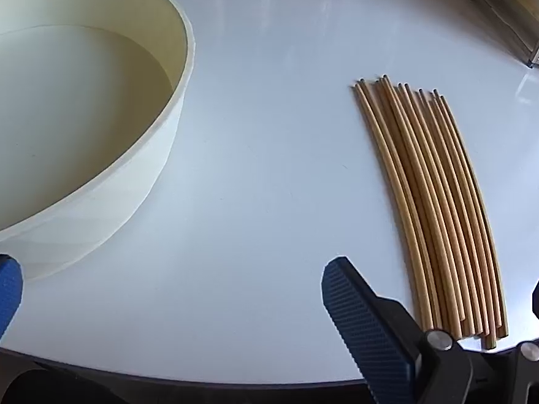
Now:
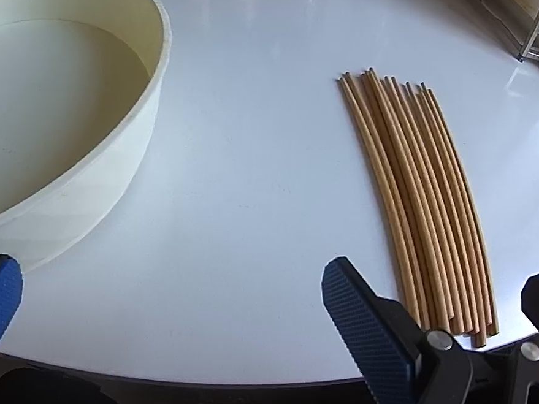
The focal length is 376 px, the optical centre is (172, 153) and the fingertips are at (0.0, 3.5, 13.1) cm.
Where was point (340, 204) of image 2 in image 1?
[356, 210]
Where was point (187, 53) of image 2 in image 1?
[206, 60]
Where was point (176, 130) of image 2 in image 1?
[196, 136]
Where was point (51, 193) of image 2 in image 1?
[80, 198]
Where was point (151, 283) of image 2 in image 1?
[169, 286]
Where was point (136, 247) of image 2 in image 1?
[154, 252]
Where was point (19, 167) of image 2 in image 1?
[42, 171]
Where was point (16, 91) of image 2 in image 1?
[38, 96]
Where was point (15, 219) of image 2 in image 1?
[44, 223]
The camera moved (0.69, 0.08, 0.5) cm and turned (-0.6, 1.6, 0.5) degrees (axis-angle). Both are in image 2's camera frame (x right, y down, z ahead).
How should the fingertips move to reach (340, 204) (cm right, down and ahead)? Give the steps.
Match in image 1: (356, 210)
Lens distortion: too large to triangulate
Depth ≈ 23.2 cm
Right of the camera ≈ 11.2 cm
Down from the camera ≈ 3.4 cm
From the fingertips = (right, down, depth) - fingertips = (11.2, 3.4, 23.2) - (0.0, 3.5, 13.1) = (11.2, -0.1, 10.1) cm
Between the fingers? no
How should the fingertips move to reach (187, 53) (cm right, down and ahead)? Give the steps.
Match in image 1: (206, 60)
Lens distortion: small
Without the rotation = (206, 60) rotated by (0.6, -1.6, -0.5) degrees = (195, 56)
Shift in x = 195 - 187 = 8 px, too small to triangulate
Depth ≈ 33.7 cm
Right of the camera ≈ 1.3 cm
Down from the camera ≈ -9.3 cm
From the fingertips = (right, down, depth) - fingertips = (1.3, -9.3, 33.7) - (0.0, 3.5, 13.1) = (1.3, -12.8, 20.6) cm
Between the fingers? no
